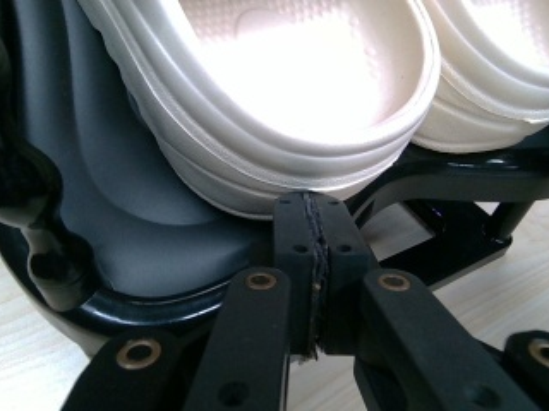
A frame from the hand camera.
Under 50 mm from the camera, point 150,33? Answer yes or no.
No.
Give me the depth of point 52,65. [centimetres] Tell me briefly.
Point 52,65 appears at a camera distance of 13.0 cm.
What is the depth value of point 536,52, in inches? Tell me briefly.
The distance from the camera to point 536,52 is 6.0 in.
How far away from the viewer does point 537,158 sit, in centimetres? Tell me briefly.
In camera coordinates, point 537,158 has a depth of 16.1 cm.
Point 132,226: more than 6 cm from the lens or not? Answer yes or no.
Yes.
